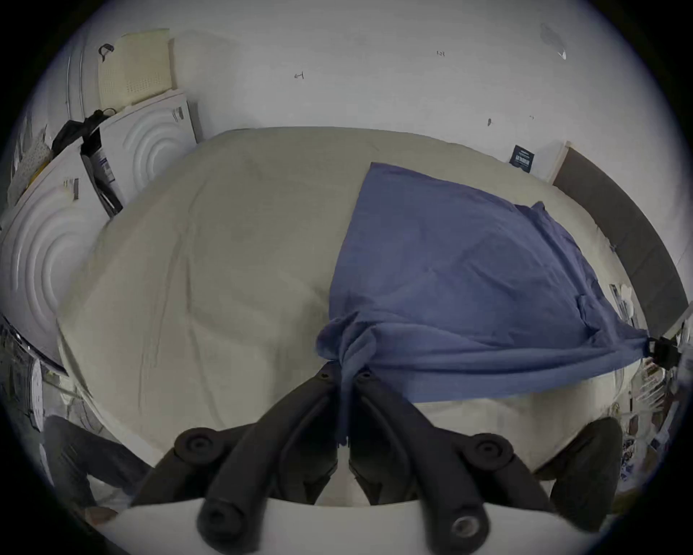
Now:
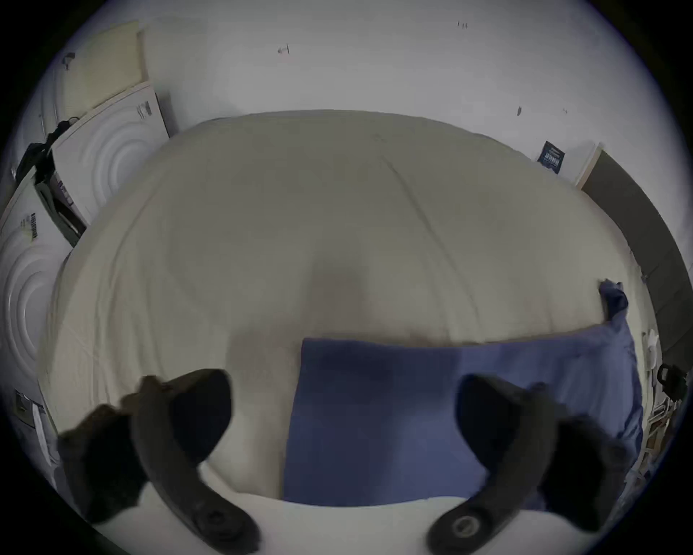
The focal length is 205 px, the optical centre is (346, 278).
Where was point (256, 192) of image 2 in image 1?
[304, 172]
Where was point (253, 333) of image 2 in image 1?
[319, 219]
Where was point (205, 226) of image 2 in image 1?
[275, 185]
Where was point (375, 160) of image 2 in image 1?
[373, 160]
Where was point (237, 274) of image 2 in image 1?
[305, 201]
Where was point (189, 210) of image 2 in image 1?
[258, 179]
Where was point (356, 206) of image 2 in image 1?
[363, 179]
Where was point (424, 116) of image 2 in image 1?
[409, 132]
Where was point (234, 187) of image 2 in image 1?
[287, 169]
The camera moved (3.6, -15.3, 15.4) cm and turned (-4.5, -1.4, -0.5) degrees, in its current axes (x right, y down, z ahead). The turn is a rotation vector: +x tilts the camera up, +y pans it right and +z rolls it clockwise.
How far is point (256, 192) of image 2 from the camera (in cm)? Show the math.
In image 1: (304, 172)
Lens distortion: too large to triangulate
Depth ≈ 23.3 cm
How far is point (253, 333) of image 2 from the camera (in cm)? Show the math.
In image 1: (319, 219)
Lens distortion: too large to triangulate
Depth ≈ 13.7 cm
